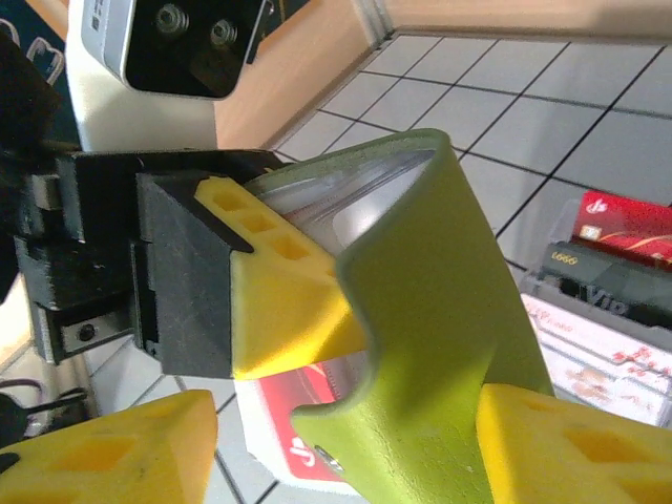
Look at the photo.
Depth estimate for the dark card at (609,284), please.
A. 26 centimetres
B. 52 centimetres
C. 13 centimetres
A
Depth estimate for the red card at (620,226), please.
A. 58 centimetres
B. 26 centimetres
B
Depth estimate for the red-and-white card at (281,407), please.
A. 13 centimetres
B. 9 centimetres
A
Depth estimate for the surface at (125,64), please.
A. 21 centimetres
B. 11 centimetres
B
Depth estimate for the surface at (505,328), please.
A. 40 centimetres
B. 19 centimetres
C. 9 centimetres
C
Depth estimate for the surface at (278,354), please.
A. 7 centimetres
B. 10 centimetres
B
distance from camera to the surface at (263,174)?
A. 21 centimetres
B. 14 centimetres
B
